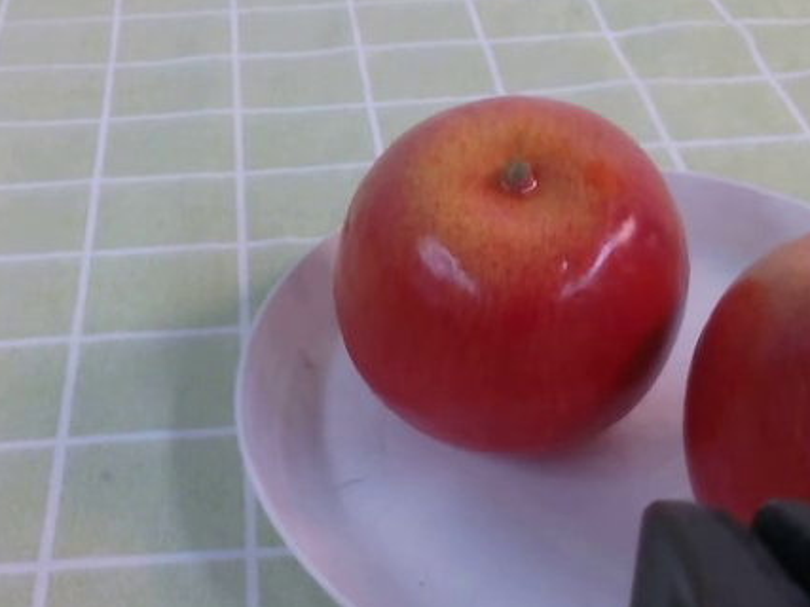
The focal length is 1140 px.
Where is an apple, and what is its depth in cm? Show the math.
Pixel: (511, 272)
Edges: (475, 450), (546, 99)
Apparent size = √((546 - 475)² + (450 - 99)²) = 358 px
Real size ≈ 8.0 cm
Distance from the camera = focal length × real size / apparent size = 1140 × 8.0 / 358 = 25.5 cm
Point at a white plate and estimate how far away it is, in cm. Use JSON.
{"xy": [484, 568], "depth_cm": 25.8}
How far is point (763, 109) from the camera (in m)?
0.400
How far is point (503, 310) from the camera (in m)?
0.234
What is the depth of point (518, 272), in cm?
23.2
